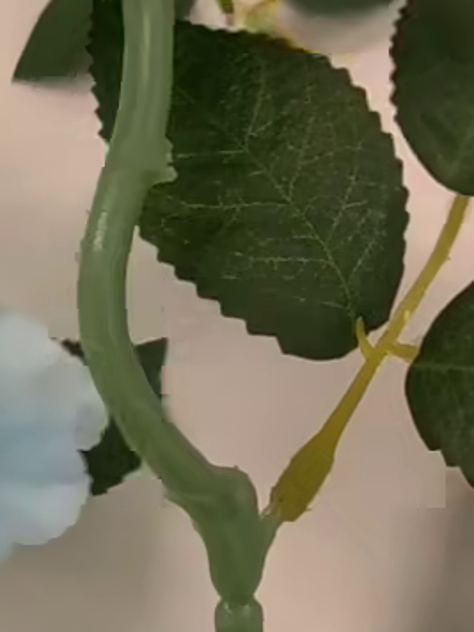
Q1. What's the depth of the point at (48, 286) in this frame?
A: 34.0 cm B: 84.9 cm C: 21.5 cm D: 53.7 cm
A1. C

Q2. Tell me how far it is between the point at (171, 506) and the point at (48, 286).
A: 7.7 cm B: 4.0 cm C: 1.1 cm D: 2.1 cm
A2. A

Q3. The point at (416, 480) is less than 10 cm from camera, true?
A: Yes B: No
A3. B

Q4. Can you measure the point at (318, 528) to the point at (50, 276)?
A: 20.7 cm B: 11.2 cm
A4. B

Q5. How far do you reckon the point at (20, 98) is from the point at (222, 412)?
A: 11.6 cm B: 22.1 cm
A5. A

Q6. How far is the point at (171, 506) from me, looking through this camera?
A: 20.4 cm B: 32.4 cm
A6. A

